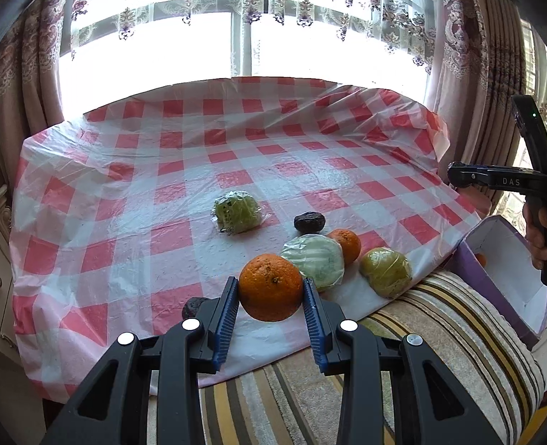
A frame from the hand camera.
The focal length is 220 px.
### Where along the depth axis is the striped cushion seen at column 338, row 384, counting from the camera, in inches?
Around 5in.

### Of the two, the wrapped pale green fruit seen at column 315, row 261 and the red-checked cloth seen at column 163, row 192, which is closest to the camera?
The wrapped pale green fruit.

### i need the depth for the yellow-green wrapped fruit seen at column 387, row 272
(Unit: inches)
Around 8in.

### Identify whichever of pixel column 322, row 302 and the dark fruit seen at column 309, row 223 lies farther from the camera.
The dark fruit seen at column 309, row 223.

